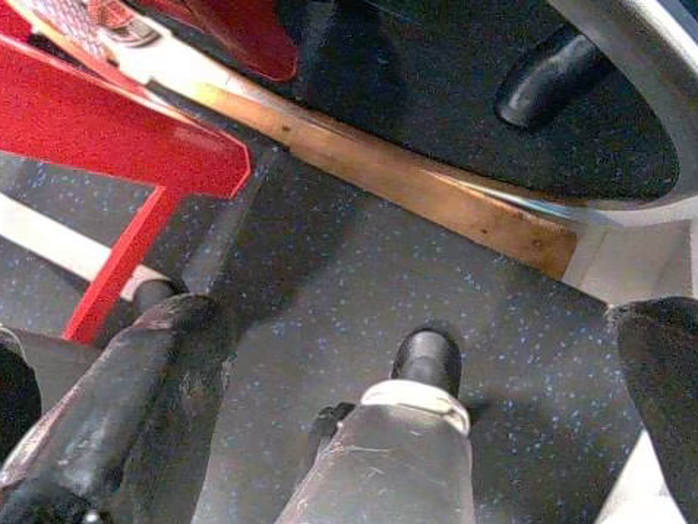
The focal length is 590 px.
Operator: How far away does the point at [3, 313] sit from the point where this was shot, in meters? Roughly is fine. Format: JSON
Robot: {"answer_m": 0.72}
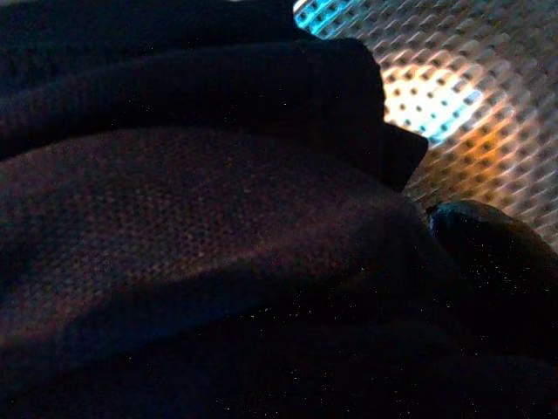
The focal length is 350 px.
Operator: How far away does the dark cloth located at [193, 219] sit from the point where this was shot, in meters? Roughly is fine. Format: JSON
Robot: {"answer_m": 0.06}
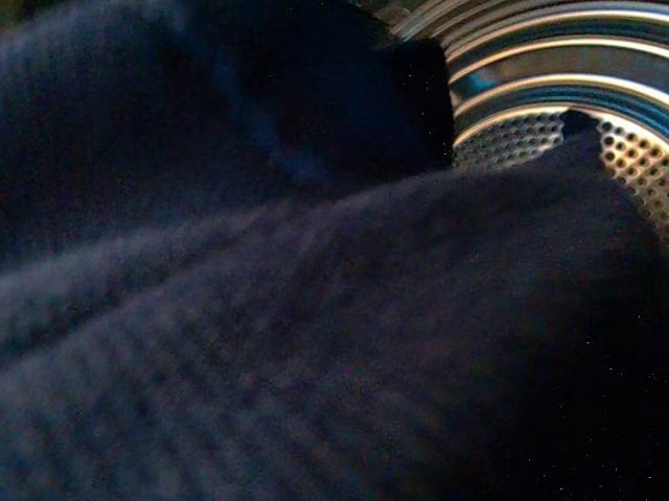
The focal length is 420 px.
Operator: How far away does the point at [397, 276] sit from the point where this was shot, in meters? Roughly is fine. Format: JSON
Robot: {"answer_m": 0.07}
